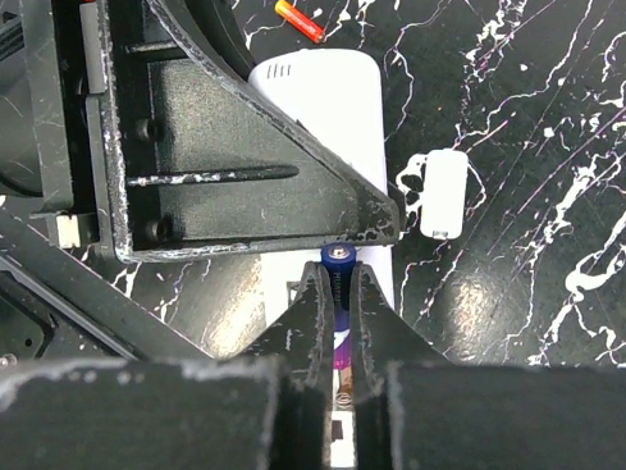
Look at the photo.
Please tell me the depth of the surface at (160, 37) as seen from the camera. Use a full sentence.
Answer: The camera sees the surface at (160, 37) at a depth of 0.151 meters.
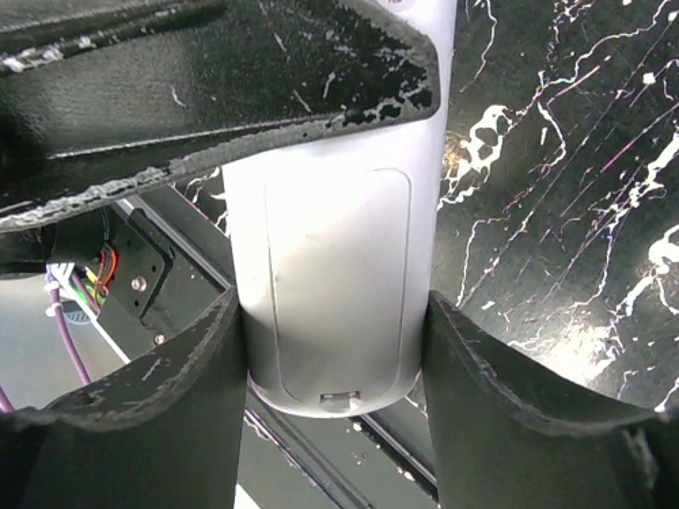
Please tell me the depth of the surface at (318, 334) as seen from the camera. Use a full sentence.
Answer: The camera sees the surface at (318, 334) at a depth of 0.120 meters.
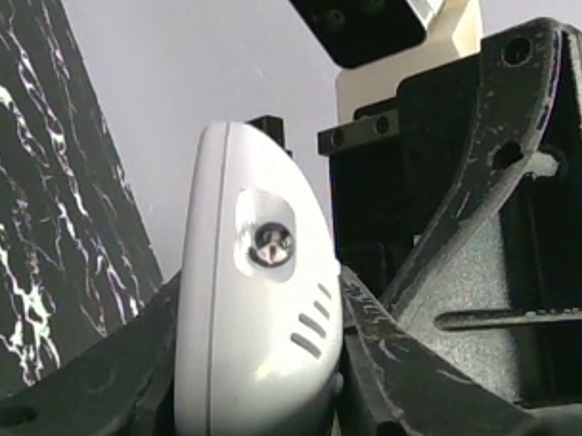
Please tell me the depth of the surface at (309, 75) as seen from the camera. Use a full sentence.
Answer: The camera sees the surface at (309, 75) at a depth of 0.739 meters.
